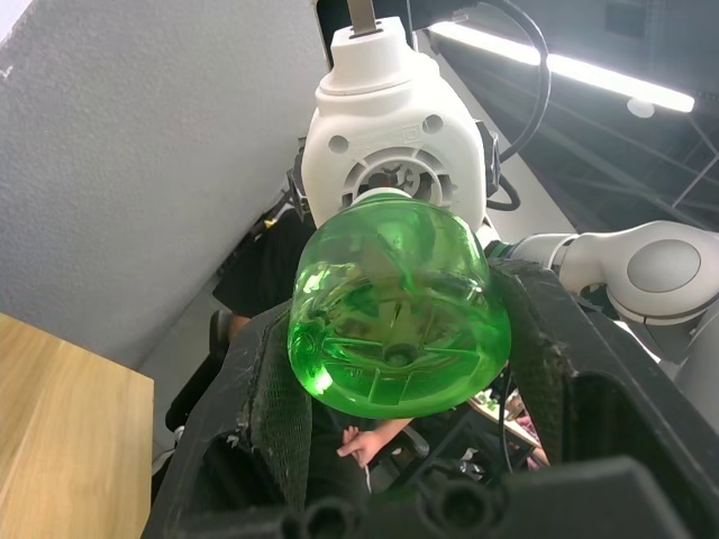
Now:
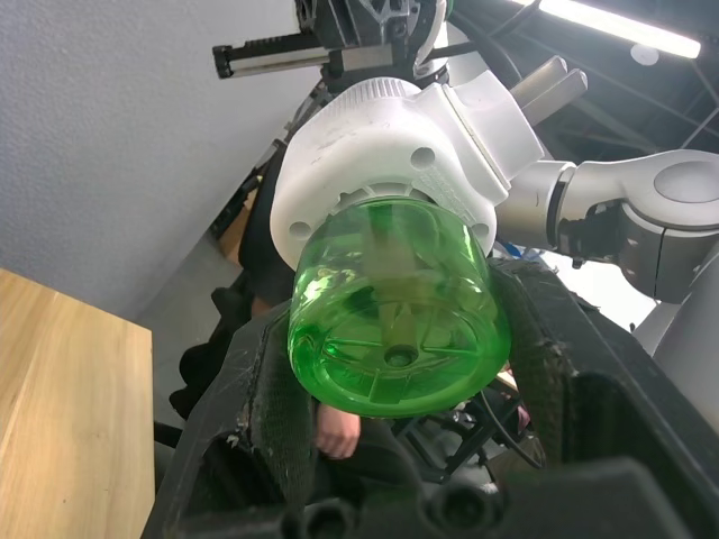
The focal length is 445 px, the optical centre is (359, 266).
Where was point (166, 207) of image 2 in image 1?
[175, 254]
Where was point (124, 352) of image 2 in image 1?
[126, 402]
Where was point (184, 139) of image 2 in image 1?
[195, 190]
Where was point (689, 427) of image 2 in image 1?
on the gripper
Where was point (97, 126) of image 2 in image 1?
[112, 178]
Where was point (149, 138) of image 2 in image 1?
[161, 189]
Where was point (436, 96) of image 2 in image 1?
moved
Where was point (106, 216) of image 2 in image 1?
[115, 263]
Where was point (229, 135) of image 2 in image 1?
[238, 186]
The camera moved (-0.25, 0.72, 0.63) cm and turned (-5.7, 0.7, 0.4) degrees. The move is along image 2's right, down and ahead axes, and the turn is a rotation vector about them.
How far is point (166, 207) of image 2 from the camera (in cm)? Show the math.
In image 1: (175, 254)
Lens distortion: small
With the camera's turn undone = (175, 254) rotated by (5.7, -0.7, -0.4) degrees = (167, 211)
Disparity in y = 211 - 207 = 4 px, too small to triangulate
Depth by eye: about 79.4 cm
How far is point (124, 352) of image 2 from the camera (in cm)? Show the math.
In image 1: (126, 402)
Lens distortion: small
With the camera's turn undone = (126, 402) rotated by (5.7, -0.7, -0.4) degrees = (126, 357)
Disparity in y = 357 - 352 = 5 px, too small to triangulate
Depth by eye: about 41.7 cm
